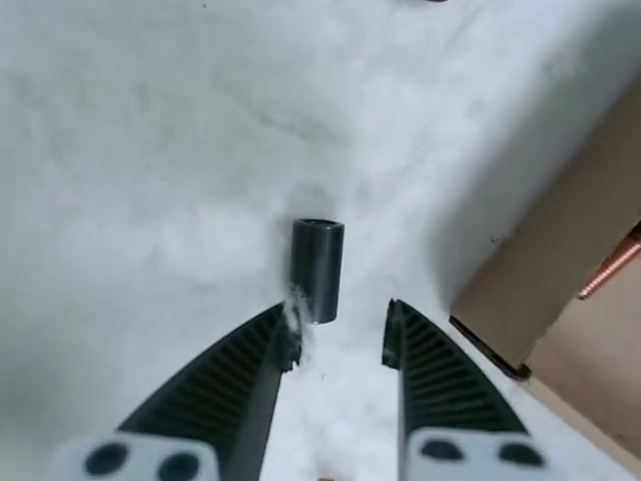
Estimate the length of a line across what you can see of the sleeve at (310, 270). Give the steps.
True size ≈ 1.7 cm
Edge pixels: (289, 269), (339, 273)
Apparent size = √((339 − 289)² + (273 − 269)²) = 50 px
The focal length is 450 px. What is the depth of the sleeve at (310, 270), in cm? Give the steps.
Distance from the camera = focal length × true size / apparent size = 450 × 1.7 / 50 = 15.3 cm
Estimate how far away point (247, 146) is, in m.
0.16
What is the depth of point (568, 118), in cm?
16.9
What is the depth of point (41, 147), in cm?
15.4
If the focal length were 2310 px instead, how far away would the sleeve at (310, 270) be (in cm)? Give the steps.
Distance from the camera = focal length × true size / apparent size = 2310 × 1.7 / 50 = 78.5 cm
